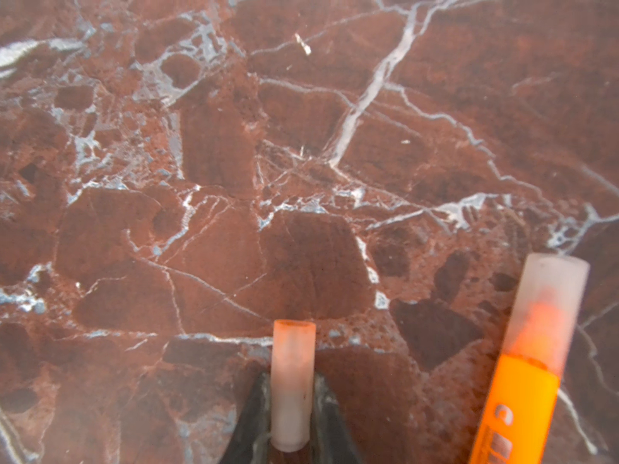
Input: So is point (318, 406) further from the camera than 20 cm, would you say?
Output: Nope
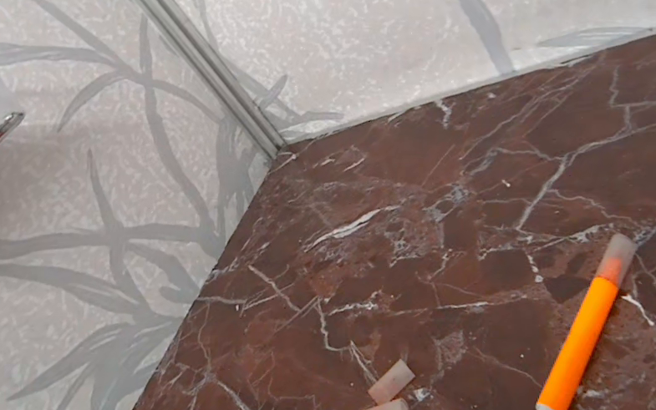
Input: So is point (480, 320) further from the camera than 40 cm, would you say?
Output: Yep
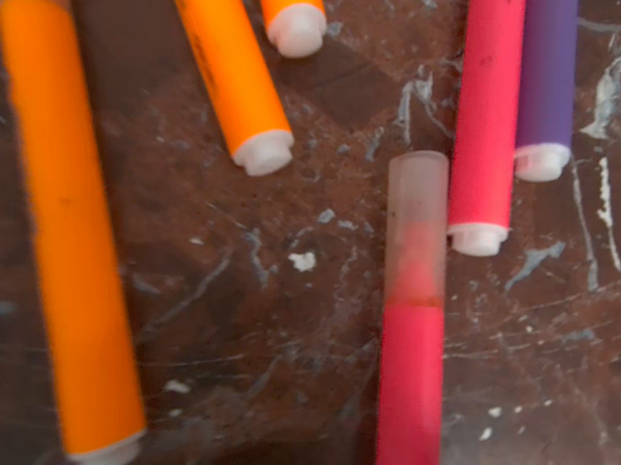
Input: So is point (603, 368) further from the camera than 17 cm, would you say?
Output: Nope
